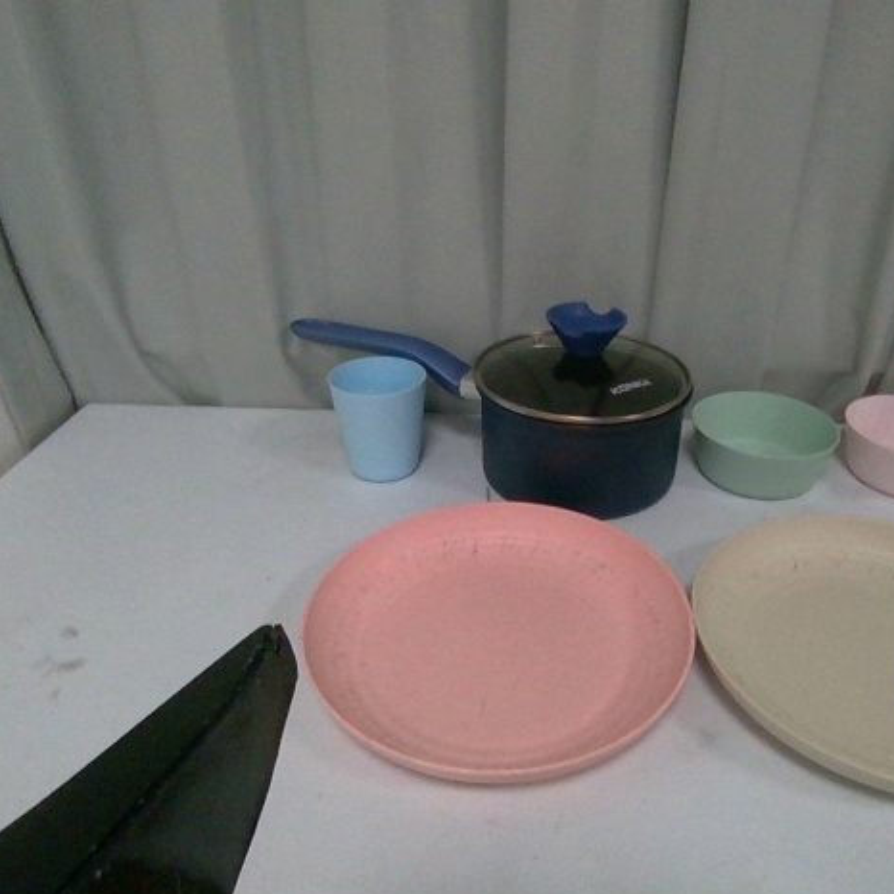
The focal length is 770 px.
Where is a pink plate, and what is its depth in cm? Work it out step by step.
Position in the image: (494, 641)
Endpoints: (304, 642), (693, 642)
Span in pixels = 693 - 304 = 389 px
True span: about 21.7 cm
Distance from the camera = focal length * true span / span in pixels = 770 * 21.7 / 389 = 43.0 cm
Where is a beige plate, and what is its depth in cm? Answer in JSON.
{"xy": [814, 609], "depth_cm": 49.0}
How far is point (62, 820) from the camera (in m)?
0.07
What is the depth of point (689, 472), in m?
0.65
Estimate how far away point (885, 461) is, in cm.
60.8
